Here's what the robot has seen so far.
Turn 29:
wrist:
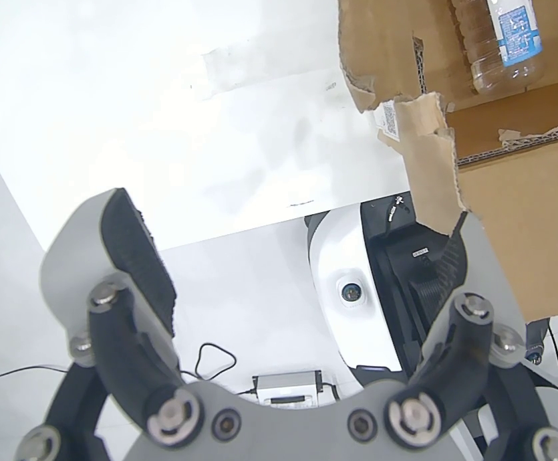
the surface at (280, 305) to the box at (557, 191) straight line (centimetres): 109.9
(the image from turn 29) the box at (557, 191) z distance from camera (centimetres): 20.9
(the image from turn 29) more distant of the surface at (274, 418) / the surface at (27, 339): surface at (27, 339)
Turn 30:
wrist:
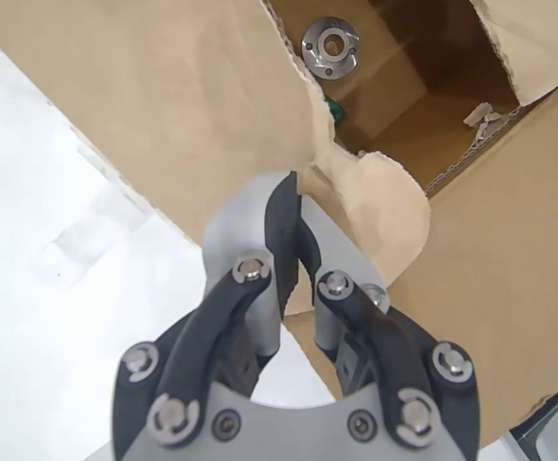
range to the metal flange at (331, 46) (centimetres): 28.4
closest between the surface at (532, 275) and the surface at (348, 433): surface at (348, 433)
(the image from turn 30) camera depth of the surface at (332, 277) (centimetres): 9.3
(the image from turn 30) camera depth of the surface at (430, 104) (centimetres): 27.1
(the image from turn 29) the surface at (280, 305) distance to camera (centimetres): 124.6
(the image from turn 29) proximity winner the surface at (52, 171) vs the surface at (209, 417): surface at (209, 417)
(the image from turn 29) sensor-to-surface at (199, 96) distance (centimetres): 35.9
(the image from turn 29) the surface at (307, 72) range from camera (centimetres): 34.3
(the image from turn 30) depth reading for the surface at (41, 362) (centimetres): 38.0
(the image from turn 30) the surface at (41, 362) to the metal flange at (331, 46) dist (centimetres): 46.8
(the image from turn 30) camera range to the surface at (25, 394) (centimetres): 39.2
